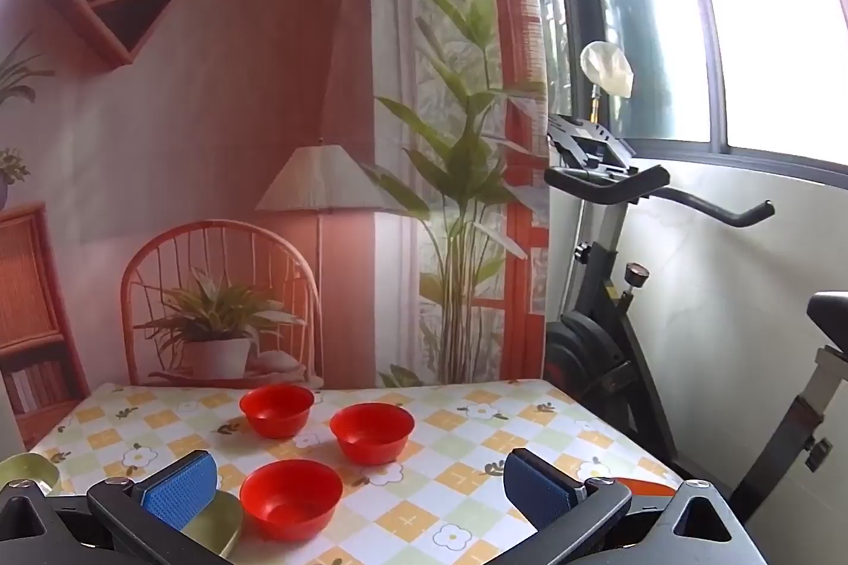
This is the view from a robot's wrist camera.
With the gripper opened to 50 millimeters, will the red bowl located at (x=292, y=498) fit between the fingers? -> No
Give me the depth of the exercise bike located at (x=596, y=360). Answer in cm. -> 91 centimeters, roughly.
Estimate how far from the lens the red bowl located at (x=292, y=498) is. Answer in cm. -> Around 53 centimeters.
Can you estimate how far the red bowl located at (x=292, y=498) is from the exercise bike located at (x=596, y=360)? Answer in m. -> I'd say 0.75 meters.
